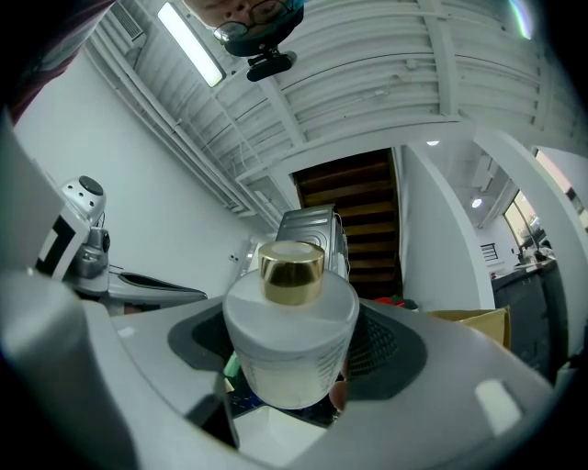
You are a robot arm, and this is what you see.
Of the point at (301, 133) and the point at (186, 251), the lower depth value goes to the point at (301, 133).
Going straight from the point at (321, 196) to the point at (267, 156) covers 0.91 meters.
The point at (321, 196) is at a depth of 1.78 meters.
